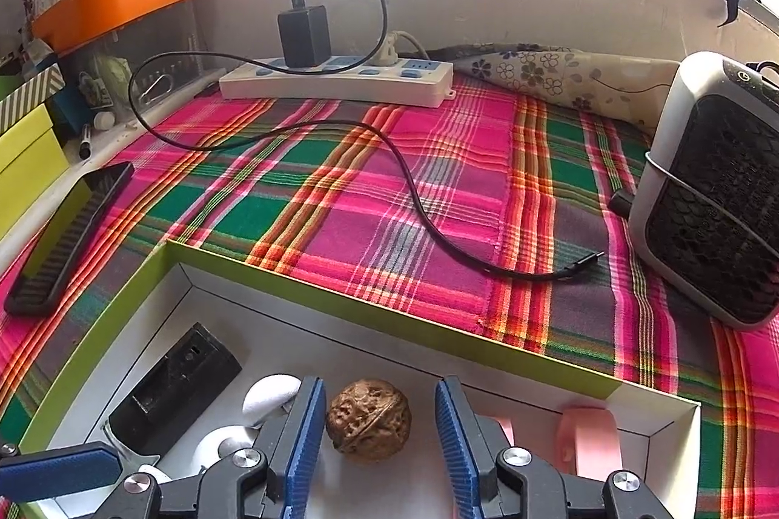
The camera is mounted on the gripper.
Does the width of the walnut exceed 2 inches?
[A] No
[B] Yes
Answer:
A
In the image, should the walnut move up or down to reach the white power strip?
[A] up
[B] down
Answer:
A
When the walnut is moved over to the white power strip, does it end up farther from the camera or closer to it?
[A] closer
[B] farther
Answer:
B
